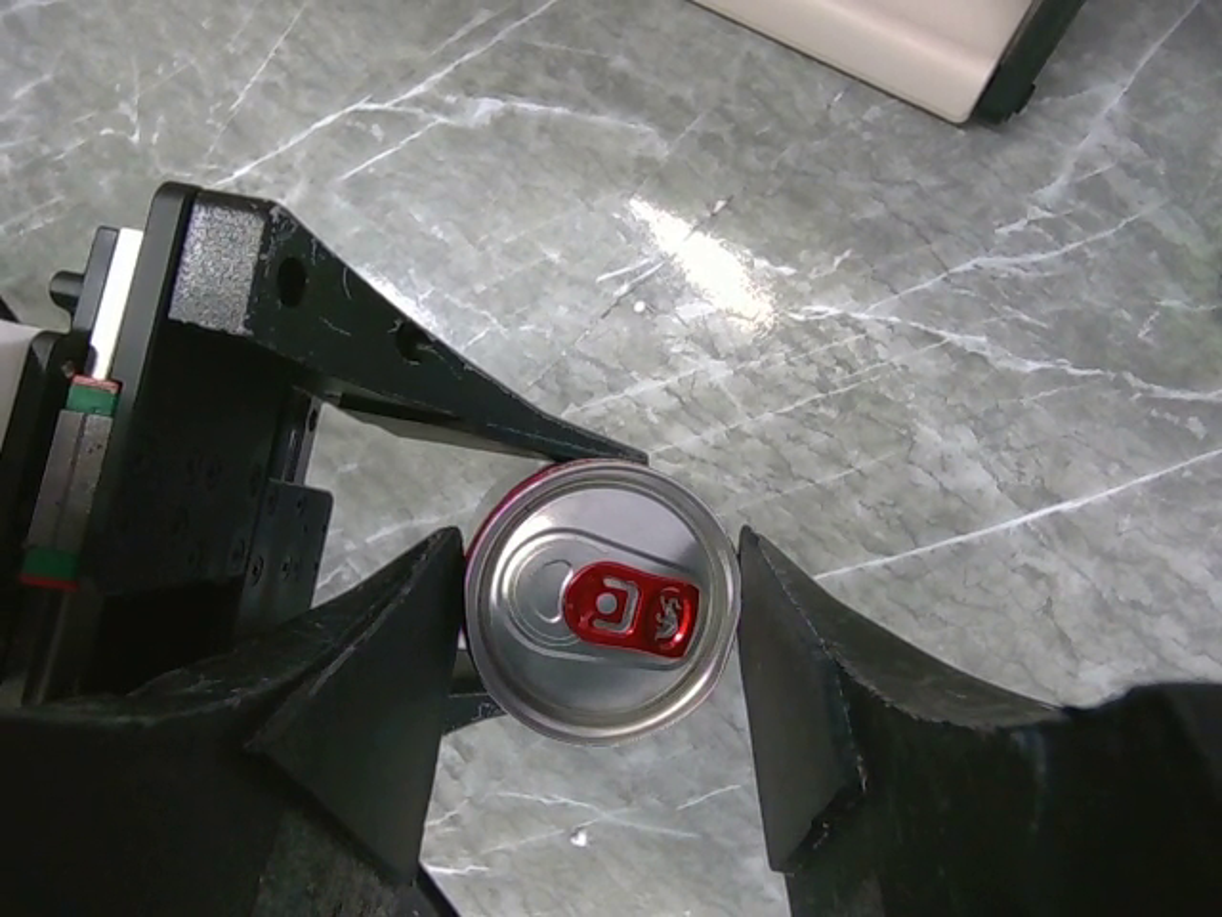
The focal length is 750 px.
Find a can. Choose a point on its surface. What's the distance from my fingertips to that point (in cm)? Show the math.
Where the fingertips would meet: pixel (598, 547), depth ≈ 14.9 cm
Can: pixel (600, 568), depth ≈ 14.0 cm
Forward = object depth - fingertip depth = 14.0 - 14.9 = -0.9 cm
Right of the fingertips ≈ 0.1 cm
Down from the fingertips ≈ 0.3 cm
Straight-line distance = √(forward² + right² + down²) = √((-0.9)² + 0.1² + 0.3²) = 1.0 cm
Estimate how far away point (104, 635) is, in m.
0.113
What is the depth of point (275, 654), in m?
0.085
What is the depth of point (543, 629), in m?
0.141
